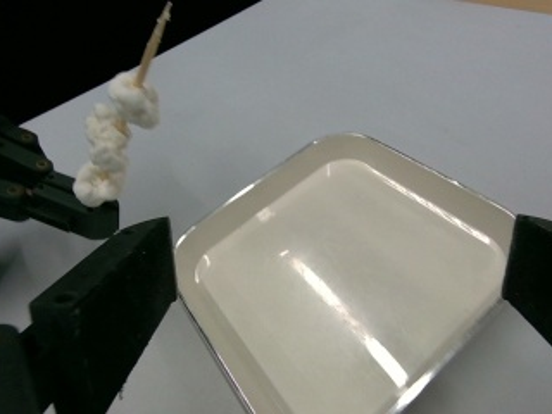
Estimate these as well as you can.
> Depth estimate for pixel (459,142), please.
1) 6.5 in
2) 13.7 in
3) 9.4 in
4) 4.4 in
3
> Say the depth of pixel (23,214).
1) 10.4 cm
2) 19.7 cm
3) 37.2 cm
2
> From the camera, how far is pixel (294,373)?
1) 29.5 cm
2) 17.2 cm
2
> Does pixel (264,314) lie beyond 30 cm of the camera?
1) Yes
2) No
2
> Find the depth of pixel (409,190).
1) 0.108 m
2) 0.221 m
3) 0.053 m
2
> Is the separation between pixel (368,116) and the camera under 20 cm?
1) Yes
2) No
2
